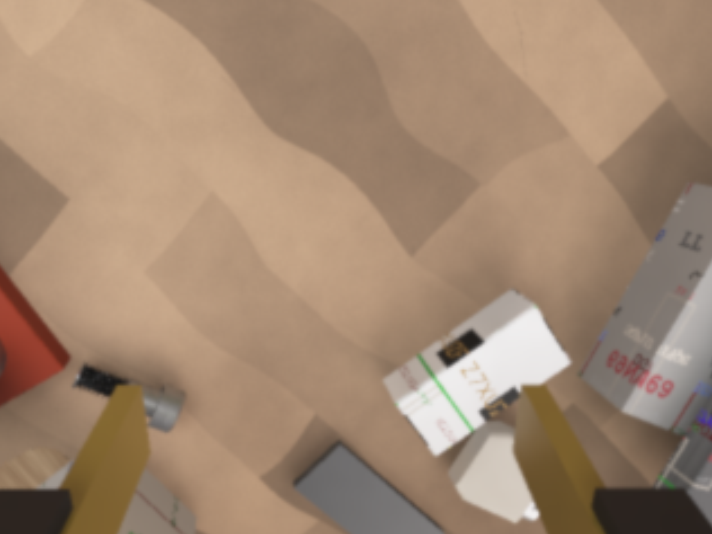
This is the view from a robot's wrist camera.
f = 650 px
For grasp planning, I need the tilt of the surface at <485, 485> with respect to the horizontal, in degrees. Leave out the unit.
2
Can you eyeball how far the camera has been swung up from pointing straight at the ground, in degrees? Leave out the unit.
18
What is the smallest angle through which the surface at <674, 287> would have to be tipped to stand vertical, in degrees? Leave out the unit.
0
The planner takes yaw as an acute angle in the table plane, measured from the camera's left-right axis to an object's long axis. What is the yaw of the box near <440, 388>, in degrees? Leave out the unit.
35
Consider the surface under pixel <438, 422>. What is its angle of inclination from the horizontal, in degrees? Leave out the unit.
0
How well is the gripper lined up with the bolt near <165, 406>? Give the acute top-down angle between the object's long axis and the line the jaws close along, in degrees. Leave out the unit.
28
